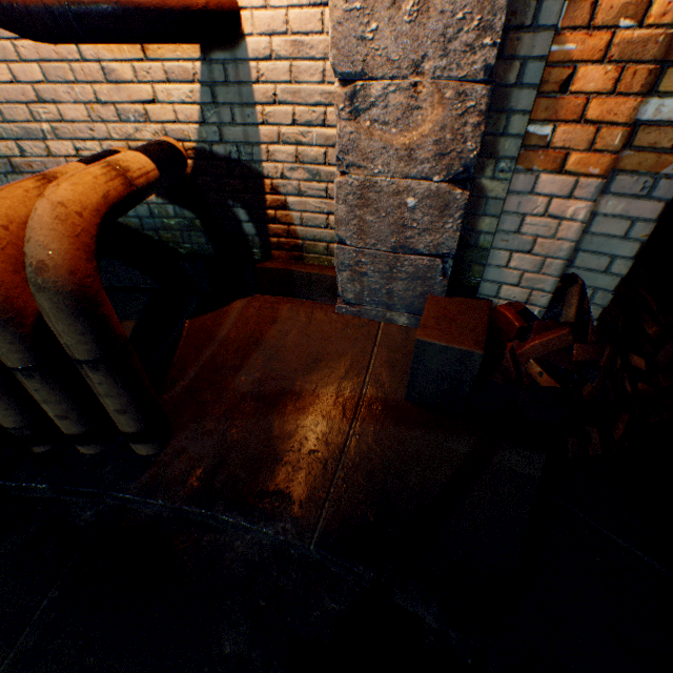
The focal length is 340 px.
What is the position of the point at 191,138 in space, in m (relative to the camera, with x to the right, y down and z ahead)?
(-0.84, -1.16, 1.96)

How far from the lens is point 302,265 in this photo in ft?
7.52

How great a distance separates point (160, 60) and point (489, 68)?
64.0 inches

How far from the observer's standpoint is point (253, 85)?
1.75 m

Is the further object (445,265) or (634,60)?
(445,265)

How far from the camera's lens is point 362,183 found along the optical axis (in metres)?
1.71

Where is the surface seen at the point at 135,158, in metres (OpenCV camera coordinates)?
(-0.97, -0.86, 1.62)

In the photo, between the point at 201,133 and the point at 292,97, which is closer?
the point at 292,97

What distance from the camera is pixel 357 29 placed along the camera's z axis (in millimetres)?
1359

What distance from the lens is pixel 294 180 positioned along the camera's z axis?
1996 mm

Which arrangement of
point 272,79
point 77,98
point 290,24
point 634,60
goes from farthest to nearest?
point 77,98
point 272,79
point 290,24
point 634,60

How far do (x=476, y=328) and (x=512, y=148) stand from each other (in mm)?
855

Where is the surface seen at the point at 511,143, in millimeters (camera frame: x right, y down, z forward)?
(812, -895, 1562)

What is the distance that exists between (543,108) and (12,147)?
2928mm

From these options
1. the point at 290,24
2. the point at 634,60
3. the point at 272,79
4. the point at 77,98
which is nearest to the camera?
the point at 634,60

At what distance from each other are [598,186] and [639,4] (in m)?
0.57

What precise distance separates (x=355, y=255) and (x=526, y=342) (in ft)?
3.58

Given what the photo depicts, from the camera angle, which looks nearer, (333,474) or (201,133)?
(333,474)

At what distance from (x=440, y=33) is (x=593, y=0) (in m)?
0.50

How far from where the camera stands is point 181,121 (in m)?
1.92

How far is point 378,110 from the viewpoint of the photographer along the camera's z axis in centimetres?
150

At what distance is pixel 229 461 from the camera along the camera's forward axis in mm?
1797

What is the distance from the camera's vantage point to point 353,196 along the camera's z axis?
1.76 metres
